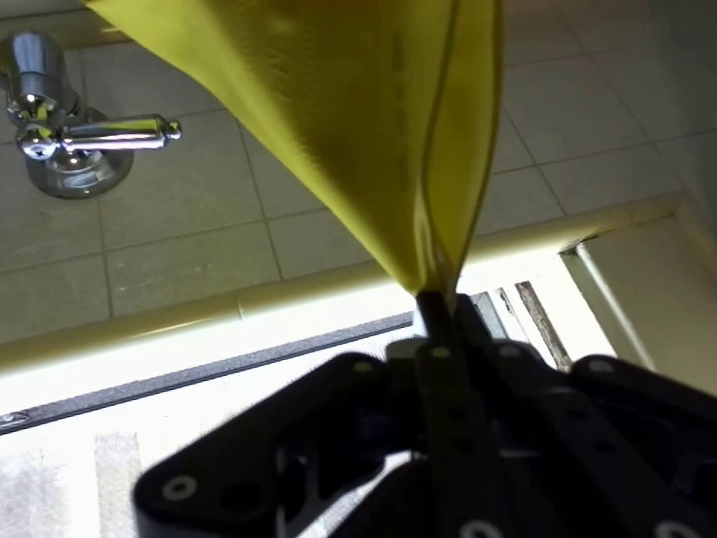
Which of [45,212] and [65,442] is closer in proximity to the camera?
[45,212]

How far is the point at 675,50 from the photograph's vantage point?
52.9 centimetres

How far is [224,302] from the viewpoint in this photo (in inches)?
13.55

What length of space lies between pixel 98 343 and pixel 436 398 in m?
0.29

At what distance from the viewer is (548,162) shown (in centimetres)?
44.1

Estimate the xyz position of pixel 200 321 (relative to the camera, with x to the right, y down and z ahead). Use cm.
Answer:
(-9.9, 3.3, 34.0)

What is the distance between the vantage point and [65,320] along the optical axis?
33.6cm

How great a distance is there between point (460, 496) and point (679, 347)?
37.5 cm

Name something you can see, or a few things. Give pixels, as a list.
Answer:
- glove (345, 111)

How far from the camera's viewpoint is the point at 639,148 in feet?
1.51

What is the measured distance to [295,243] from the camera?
37.2cm

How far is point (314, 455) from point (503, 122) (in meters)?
0.41

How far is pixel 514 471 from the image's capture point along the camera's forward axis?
92 millimetres

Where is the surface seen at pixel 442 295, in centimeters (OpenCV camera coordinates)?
(2.4, 0.8, 15.9)

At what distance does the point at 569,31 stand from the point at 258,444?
1.802 feet

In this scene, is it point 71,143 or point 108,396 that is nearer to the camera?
point 71,143

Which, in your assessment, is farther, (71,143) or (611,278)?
(611,278)

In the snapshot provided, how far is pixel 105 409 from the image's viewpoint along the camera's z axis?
47.0 centimetres
